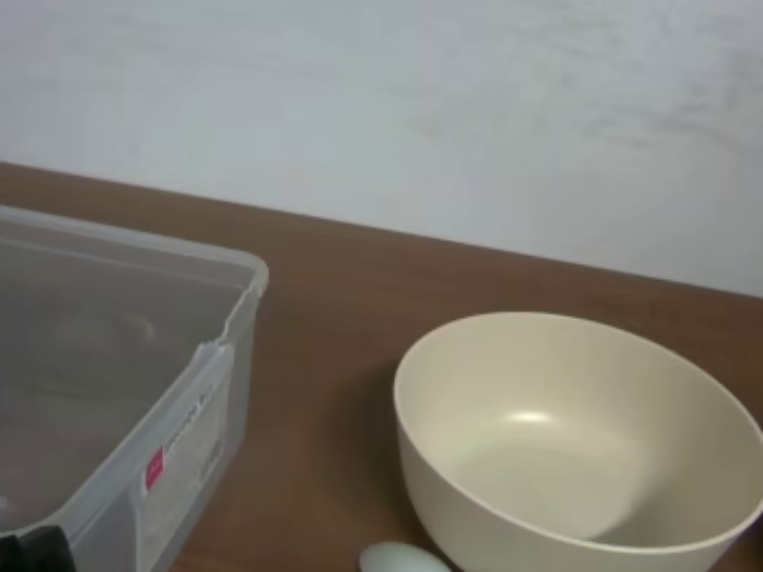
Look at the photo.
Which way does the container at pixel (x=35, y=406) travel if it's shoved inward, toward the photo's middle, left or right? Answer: Right.
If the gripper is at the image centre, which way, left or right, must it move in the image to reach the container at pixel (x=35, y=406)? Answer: Left.
